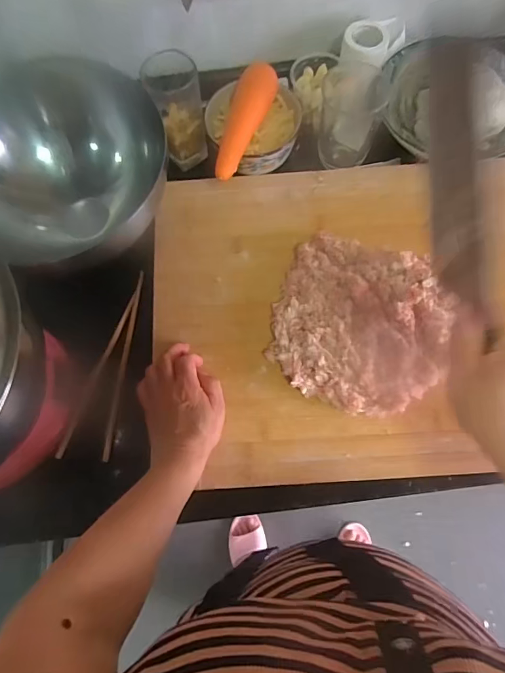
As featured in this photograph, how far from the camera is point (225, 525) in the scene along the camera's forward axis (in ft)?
3.696

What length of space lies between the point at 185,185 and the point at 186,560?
2.918 ft

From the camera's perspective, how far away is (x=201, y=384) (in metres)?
0.466

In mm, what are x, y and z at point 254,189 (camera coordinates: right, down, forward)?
(3, -194, 579)

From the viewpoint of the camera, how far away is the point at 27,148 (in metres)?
0.518

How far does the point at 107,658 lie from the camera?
0.295 meters

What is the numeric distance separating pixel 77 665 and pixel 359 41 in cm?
68.0

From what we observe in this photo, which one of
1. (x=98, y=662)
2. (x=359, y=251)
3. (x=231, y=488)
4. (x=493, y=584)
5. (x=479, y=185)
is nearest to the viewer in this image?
(x=479, y=185)

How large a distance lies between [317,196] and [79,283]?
0.387m

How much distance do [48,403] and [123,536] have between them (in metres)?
0.218

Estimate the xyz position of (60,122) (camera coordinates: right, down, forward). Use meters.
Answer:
(-0.224, -0.248, 0.507)

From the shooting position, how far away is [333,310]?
504 millimetres

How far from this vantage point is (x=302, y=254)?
1.730 feet

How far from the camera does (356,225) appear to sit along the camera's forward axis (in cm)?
55.7

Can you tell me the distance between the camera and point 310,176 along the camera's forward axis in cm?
58.7

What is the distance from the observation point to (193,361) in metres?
0.473

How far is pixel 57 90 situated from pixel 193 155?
0.607 ft

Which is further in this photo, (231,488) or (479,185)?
(231,488)

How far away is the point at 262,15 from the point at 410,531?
1139 millimetres

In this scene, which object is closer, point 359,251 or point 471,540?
point 359,251

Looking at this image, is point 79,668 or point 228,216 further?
point 228,216

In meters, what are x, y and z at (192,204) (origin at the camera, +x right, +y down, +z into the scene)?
(-0.079, -0.174, 0.576)

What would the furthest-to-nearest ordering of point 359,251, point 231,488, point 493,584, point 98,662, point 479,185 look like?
point 493,584 → point 359,251 → point 231,488 → point 98,662 → point 479,185
